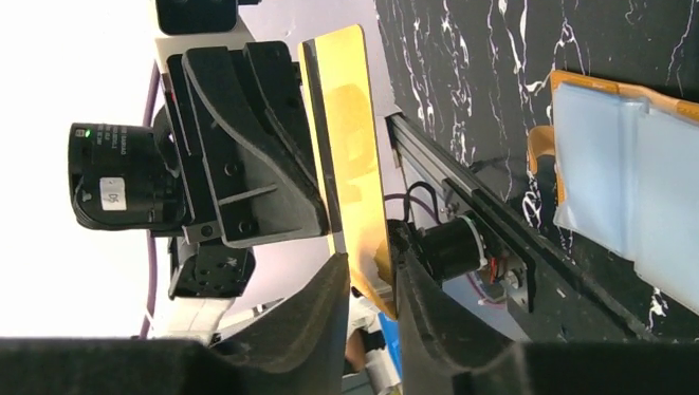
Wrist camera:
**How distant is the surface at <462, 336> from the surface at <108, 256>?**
Roughly 30.4 inches.

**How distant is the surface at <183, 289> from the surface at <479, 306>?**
Roughly 15.7 inches.

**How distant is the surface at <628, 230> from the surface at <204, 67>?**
Roughly 9.3 inches.

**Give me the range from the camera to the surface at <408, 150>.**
Somewhere near 28.7 inches.

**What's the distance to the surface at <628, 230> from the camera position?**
Roughly 9.4 inches from the viewpoint.

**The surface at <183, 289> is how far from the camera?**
14.4 inches from the camera.

